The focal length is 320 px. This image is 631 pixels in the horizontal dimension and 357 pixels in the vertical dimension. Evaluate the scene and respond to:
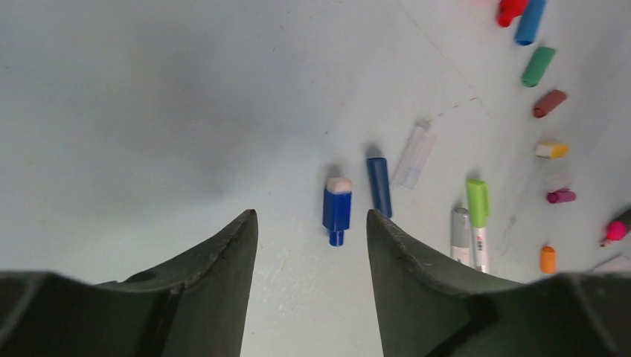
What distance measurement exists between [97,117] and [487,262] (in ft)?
1.007

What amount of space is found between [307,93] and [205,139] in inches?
2.26

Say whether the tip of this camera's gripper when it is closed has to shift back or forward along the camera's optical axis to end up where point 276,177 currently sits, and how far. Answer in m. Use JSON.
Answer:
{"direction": "forward", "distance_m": 0.021}

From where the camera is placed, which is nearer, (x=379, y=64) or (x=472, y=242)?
(x=379, y=64)

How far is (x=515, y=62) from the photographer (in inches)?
9.61

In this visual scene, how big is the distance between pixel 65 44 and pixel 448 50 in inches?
7.99

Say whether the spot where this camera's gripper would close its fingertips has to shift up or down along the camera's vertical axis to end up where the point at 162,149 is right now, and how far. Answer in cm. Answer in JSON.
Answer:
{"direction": "up", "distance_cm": 3.1}

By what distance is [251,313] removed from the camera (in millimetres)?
183

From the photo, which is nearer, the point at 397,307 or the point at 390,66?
the point at 397,307

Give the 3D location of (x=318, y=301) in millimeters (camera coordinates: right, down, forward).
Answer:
(1, 79, 205)

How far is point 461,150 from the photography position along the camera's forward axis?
0.781 feet

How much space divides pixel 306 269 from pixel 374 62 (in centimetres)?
12.9

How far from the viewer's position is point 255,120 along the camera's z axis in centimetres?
15.7

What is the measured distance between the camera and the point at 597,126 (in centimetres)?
33.6

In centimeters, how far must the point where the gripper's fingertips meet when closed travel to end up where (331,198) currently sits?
3.4

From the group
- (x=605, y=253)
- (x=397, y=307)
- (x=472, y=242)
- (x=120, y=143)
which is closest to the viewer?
(x=397, y=307)

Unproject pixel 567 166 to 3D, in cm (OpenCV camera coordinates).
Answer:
(25.6, -1.3, 32.5)

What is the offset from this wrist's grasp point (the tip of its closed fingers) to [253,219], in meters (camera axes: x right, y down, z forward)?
(-0.024, -0.001, -0.017)

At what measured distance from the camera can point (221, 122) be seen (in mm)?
150

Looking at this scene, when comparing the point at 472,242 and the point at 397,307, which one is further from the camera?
the point at 472,242

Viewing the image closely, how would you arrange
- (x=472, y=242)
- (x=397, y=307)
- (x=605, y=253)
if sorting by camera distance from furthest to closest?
(x=605, y=253)
(x=472, y=242)
(x=397, y=307)

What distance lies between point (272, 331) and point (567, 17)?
13.12 inches

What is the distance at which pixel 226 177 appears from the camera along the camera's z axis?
0.157 m

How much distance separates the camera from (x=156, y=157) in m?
0.140

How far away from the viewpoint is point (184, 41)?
135mm

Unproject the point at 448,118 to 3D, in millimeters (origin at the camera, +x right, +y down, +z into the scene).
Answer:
(91, -42, 223)
